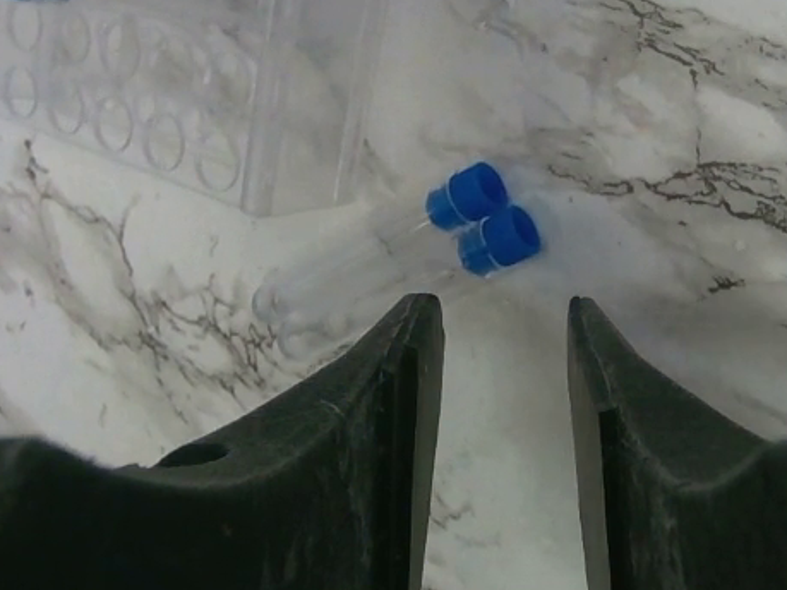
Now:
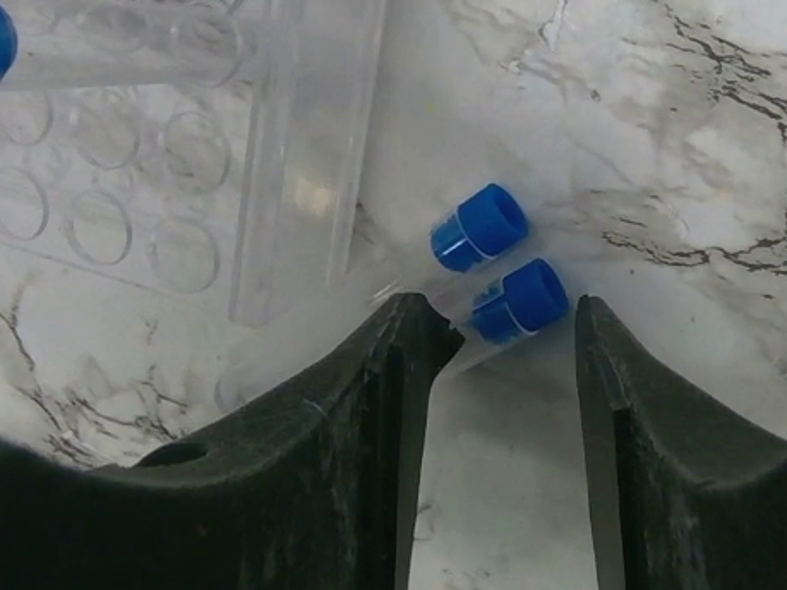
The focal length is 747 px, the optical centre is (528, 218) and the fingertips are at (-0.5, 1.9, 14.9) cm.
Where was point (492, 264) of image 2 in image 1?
[474, 224]
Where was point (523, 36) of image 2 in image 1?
[490, 1]
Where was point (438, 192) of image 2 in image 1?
[423, 130]
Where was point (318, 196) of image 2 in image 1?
[331, 131]
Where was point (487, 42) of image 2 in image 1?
[463, 6]
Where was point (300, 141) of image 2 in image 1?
[319, 86]
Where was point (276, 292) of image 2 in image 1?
[286, 195]
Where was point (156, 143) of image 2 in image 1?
[208, 80]
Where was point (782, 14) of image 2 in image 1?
out of view
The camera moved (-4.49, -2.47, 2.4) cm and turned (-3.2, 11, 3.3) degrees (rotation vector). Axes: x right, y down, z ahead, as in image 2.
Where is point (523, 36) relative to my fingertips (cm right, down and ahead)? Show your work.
Match in image 1: (490, 1)
Lens distortion: small
With the camera's turn undone = (490, 1) rotated by (3.2, -11, -3.3) degrees = (326, -46)
Shift in x = 326 - 523 = -197 px
Pixels from centre = 326 - 528 = -202 px
Depth = (focal length · move right - pixels from centre · move ahead) / shift = (747 · (-4.49) - (-202) · 2.4) / (-197) = (-3354.03 - (-484.8)) / (-197) = -2869.23 / (-197) = 14.6 cm
Right of the camera = (x - centre x) · depth / focal length = (523 - 528) · 14.6 / 747 = -0.1 cm
Down from the camera = (y - centre y) · depth / focal length = (36 - 218) · 14.6 / 747 = -3.6 cm
Offset = (right, down, depth) - fingertips = (-0.1, -3.6, 14.6) - (-0.5, 1.9, 14.9) = (0.4, -5.5, -0.3) cm
Would closing now pinch that exact spot? no
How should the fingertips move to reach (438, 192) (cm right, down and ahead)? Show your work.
Match in image 1: (423, 130)
Lens distortion: small
With the camera's turn undone = (423, 130) rotated by (3.2, -11, -3.3) degrees = (263, 93)
Shift in x = 263 - 438 = -175 px
Pixels from centre = 263 - 528 = -265 px
Depth = (focal length · move right - pixels from centre · move ahead) / shift = (747 · (-4.49) - (-265) · 2.4) / (-175) = (-3354.03 - (-636)) / (-175) = -2718.03 / (-175) = 15.5 cm
Right of the camera = (x - centre x) · depth / focal length = (438 - 528) · 15.5 / 747 = -1.9 cm
Down from the camera = (y - centre y) · depth / focal length = (192 - 218) · 15.5 / 747 = -0.5 cm
Offset = (right, down, depth) - fingertips = (-1.9, -0.5, 15.5) - (-0.5, 1.9, 14.9) = (-1.4, -2.4, 0.6) cm
Would closing now pinch that exact spot? no
